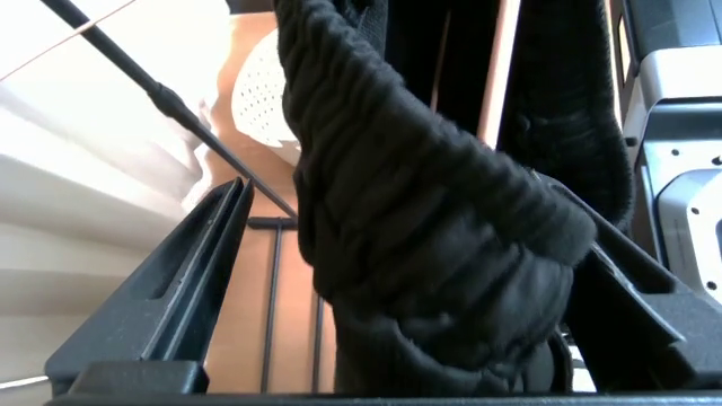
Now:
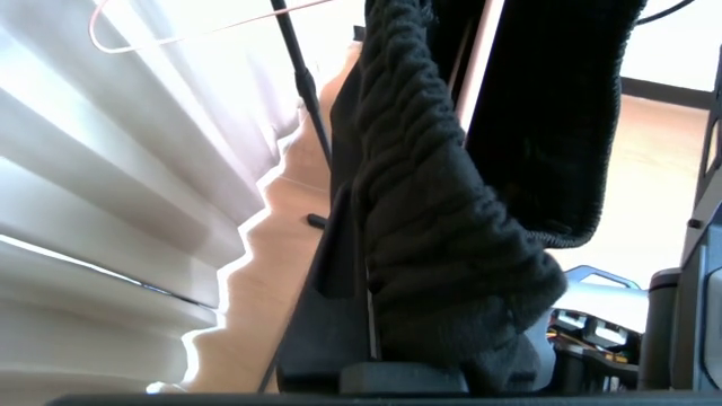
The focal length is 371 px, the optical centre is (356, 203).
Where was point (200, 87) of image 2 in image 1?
[61, 131]
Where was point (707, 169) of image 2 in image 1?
[625, 77]
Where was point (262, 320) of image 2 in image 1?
[240, 343]
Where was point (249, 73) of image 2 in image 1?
[119, 94]
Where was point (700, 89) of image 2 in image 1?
out of view
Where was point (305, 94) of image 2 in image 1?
[175, 114]
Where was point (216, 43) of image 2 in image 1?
[56, 74]
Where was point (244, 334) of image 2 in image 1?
[226, 363]
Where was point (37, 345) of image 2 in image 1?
out of view
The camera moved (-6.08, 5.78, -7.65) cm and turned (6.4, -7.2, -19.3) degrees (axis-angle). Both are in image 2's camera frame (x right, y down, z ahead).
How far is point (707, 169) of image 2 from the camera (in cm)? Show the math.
In image 1: (625, 77)
Lens distortion: small
Without the rotation = (625, 77) rotated by (-6.4, 7.2, 19.3) degrees = (720, 221)
Disparity in y = 221 − 169 = 52 px
Pixels from centre = 221 − 203 = 18 px
Depth = (focal length × move down − pixels from centre × move ahead) / disparity = (371 × 5.78 − 18 × (-7.65)) / 52 = (2144.38 − (-137.7)) / 52 = 2282.08 / 52 = 43.9 cm
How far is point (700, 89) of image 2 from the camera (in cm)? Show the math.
In image 1: out of view, so can't triangulate
Depth ≈ 144.6 cm
